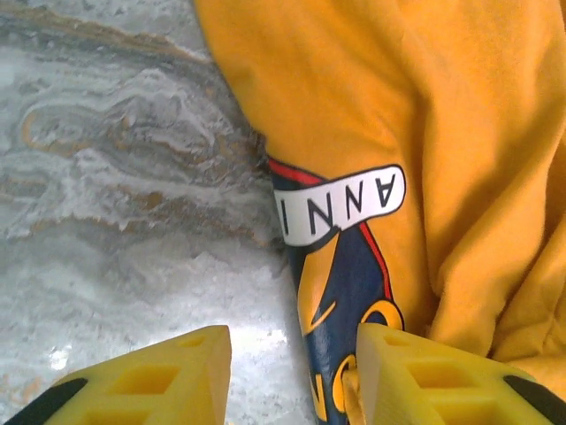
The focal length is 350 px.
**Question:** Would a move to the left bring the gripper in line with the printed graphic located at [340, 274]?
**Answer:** No

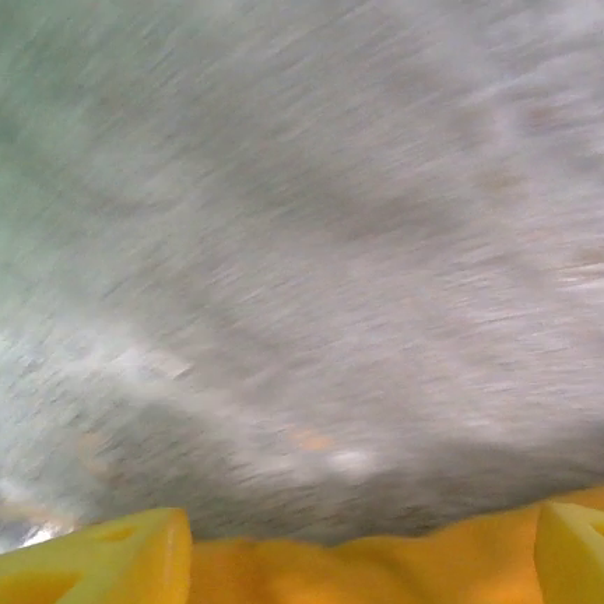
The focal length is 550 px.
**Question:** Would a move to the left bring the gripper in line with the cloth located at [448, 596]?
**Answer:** No

